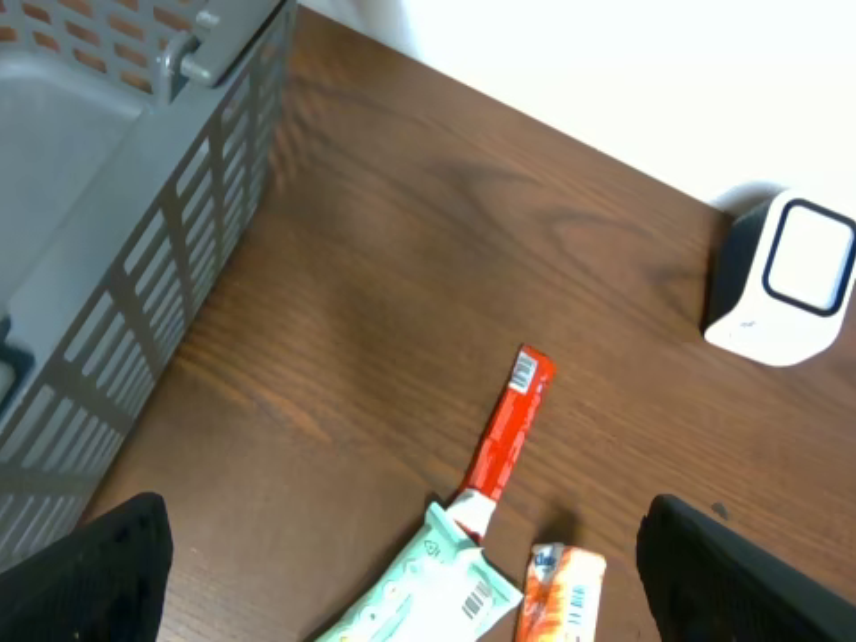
lateral offset of the pale green pouch from the gripper fingers (m)? Reply in plain English.
The left/right gap between the gripper fingers and the pale green pouch measures 0.027 m right.
In the picture from the camera on the wrist, what's the up/down difference between the pale green pouch and the gripper's direction line (m)? Reply in plain English.
The vertical component of the pale green pouch's offset from the gripper axis, in the wrist image, is 0.247 m down.
How far does the hand need to go straight ahead to be even with the pale green pouch (m)? Reply in plain English.
Along the gripper's pointing direction, the pale green pouch lies ahead of the fingertips by 0.183 m.
